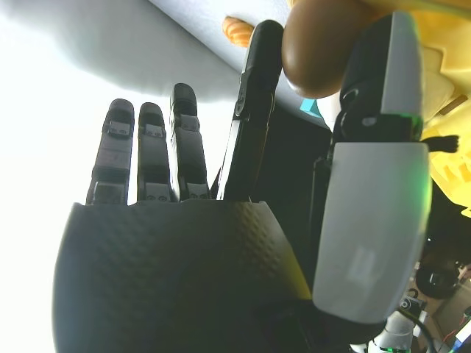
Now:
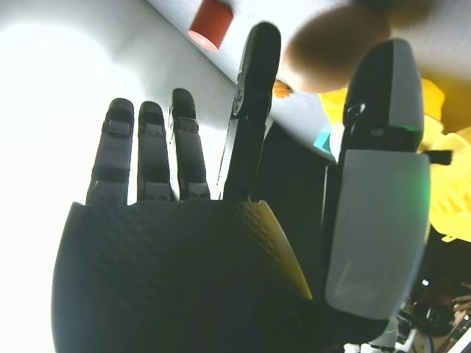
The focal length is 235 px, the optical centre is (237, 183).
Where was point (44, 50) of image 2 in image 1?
out of view
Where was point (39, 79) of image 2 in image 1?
out of view
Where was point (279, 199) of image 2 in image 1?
[269, 173]
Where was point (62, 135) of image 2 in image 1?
out of view
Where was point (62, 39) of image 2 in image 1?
out of view
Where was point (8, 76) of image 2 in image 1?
out of view
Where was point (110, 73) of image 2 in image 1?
[18, 35]
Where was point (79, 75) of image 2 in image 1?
out of view
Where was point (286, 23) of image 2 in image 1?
out of view
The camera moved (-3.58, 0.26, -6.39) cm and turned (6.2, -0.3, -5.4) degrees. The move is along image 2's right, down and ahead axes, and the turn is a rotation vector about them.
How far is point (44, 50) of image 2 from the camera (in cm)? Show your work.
Same point in image 1: out of view, so can't triangulate
Estimated depth ≈ 24.5 cm
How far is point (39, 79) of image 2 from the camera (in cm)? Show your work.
Same point in image 1: out of view, so can't triangulate
Estimated depth ≈ 25.1 cm
